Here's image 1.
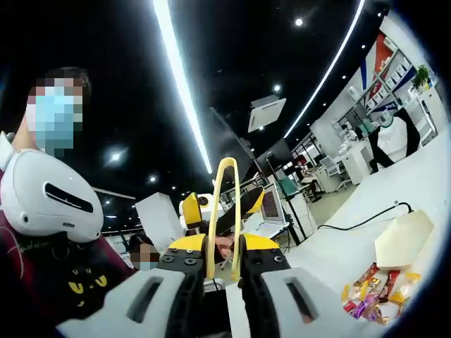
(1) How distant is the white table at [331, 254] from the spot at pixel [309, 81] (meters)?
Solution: Approx. 4.08 m
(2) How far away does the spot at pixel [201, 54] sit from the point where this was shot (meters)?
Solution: Approx. 1.69 m
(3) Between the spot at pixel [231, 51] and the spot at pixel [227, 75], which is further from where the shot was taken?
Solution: The spot at pixel [227, 75]
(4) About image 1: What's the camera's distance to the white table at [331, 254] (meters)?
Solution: Approx. 0.36 m
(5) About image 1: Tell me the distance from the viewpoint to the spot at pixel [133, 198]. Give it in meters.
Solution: Approx. 4.39 m
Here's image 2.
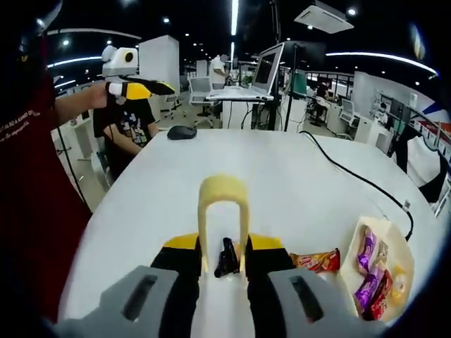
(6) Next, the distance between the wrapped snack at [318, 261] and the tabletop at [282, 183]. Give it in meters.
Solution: Approx. 0.17 m
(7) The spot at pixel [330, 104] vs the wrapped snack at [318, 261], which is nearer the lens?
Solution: The wrapped snack at [318, 261]
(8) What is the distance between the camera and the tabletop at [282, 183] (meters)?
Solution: Approx. 0.27 m
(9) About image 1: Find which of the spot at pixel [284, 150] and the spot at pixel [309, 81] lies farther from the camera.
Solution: The spot at pixel [309, 81]
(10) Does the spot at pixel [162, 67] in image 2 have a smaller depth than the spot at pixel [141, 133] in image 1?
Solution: No
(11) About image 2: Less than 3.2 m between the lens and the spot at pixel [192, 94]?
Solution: Yes
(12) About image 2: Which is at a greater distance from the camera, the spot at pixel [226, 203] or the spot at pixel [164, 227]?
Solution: The spot at pixel [226, 203]
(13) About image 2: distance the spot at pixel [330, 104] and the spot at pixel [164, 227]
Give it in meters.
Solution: Approx. 4.35 m
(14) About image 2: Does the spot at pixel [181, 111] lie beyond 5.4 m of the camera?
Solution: No
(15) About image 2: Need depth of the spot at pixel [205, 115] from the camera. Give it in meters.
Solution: Approx. 3.54 m
